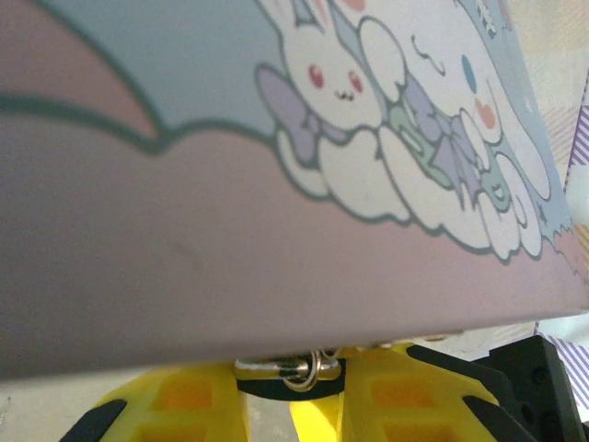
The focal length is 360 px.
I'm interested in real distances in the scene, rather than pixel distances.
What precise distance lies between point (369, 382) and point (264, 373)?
21 mm

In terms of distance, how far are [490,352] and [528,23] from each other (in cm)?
32.4

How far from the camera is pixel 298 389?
0.079 m

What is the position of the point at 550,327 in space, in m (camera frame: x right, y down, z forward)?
(0.407, 0.164, 0.557)

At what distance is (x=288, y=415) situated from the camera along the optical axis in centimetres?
20.4

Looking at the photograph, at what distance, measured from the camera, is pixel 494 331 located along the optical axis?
400mm

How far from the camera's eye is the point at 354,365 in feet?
0.246

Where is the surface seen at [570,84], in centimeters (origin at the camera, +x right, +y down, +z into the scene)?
(34.2, -16.8, 43.6)

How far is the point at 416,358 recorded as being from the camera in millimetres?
125

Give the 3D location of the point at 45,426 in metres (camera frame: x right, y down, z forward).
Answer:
(-0.085, 0.071, 0.125)

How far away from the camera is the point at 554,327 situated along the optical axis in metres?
0.552

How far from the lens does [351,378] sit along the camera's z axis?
0.071 metres

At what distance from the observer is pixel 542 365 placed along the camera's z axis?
0.135 metres

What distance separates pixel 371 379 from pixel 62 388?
114 millimetres

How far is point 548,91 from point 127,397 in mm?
486

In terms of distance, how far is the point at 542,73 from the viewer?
14.61 inches
